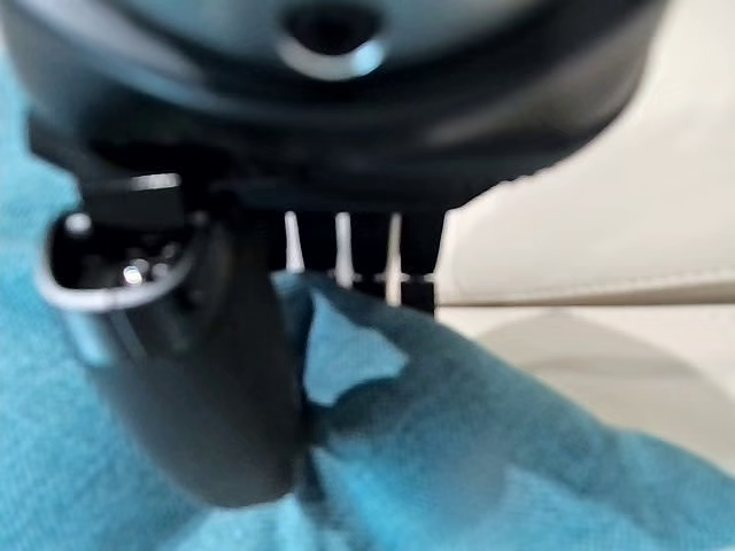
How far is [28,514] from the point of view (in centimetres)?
9.2

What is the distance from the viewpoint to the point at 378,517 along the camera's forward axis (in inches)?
3.45

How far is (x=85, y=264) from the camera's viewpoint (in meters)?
0.061

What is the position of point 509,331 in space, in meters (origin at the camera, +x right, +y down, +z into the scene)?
(0.096, 0.029, 0.232)

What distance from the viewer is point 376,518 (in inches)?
3.46

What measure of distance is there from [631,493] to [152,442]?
12.9 cm

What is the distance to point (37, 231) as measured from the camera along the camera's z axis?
0.123m

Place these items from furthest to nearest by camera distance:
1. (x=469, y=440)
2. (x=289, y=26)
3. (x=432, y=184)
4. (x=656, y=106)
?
(x=656, y=106), (x=469, y=440), (x=432, y=184), (x=289, y=26)

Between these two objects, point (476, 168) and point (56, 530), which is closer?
point (476, 168)

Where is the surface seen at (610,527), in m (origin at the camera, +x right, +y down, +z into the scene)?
(0.068, 0.066, 0.095)

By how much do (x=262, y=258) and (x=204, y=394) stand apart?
28mm

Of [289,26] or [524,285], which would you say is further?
[524,285]

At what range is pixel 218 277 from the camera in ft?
0.202

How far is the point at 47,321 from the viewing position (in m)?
0.111

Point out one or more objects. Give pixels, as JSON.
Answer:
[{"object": "cloth", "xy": [461, 458]}]

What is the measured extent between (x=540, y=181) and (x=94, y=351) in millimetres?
282

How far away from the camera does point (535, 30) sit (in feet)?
0.142
